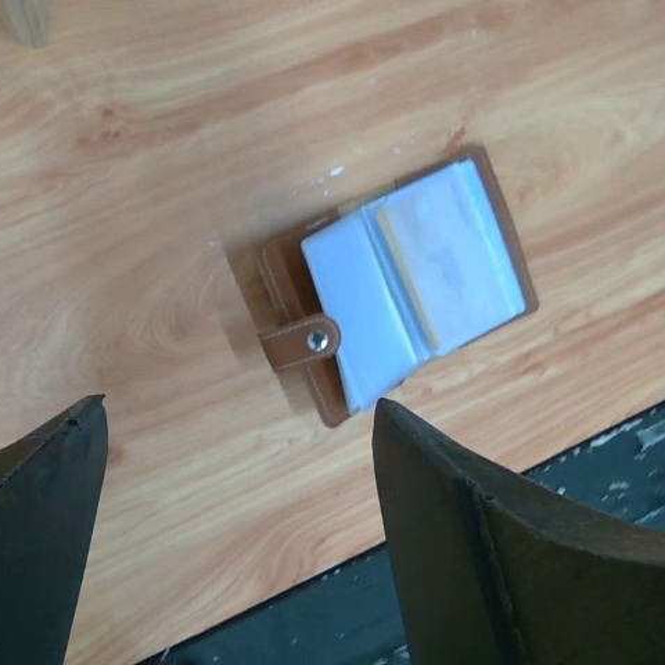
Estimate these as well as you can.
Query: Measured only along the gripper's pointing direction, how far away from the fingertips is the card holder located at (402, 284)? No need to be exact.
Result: 15 cm
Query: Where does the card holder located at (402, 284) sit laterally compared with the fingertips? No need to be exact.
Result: right 9 cm
